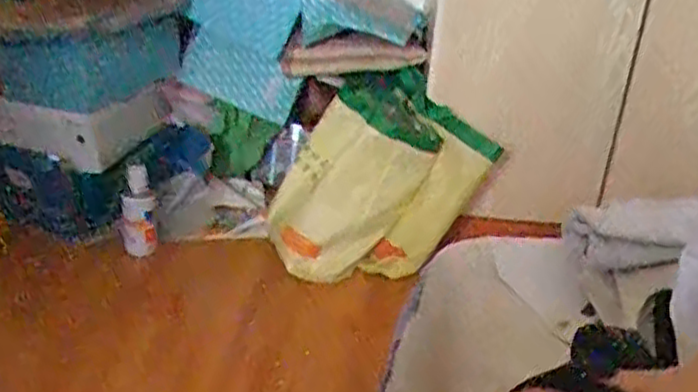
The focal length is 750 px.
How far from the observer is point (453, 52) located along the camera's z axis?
1.354m

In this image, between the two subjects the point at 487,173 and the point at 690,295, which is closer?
the point at 690,295

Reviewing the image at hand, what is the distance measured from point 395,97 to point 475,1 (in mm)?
222

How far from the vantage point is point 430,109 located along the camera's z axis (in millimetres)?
1383

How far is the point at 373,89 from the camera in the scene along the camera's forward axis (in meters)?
1.400

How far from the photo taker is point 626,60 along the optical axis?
1.353 m

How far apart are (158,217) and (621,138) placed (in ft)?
2.870

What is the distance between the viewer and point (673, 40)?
1.332 metres

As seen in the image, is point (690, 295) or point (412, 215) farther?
point (412, 215)

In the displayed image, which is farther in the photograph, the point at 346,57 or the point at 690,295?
the point at 346,57

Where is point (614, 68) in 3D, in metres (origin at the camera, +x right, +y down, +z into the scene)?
(0.484, -0.233, 1.361)

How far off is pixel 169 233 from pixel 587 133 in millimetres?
820

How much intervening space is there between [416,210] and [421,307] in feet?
1.704

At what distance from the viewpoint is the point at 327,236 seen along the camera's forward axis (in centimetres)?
129.1

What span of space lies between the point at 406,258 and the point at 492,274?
591mm

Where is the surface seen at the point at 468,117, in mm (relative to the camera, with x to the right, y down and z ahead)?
(225, -148, 1405)

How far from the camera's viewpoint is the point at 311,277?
1340 millimetres

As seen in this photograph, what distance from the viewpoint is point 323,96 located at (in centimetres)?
140.2

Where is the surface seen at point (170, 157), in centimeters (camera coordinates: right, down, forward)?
(-34.8, -7.5, 145.3)

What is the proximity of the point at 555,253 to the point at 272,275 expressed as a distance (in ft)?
2.177

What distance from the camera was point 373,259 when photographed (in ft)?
4.448
